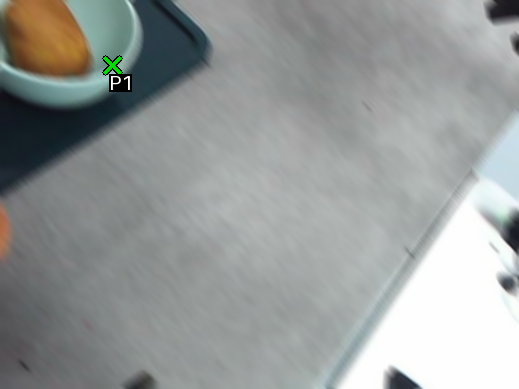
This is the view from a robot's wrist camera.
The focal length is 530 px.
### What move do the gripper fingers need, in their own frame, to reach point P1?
0.12 metres left, 0.07 metres up, 0.33 metres forward

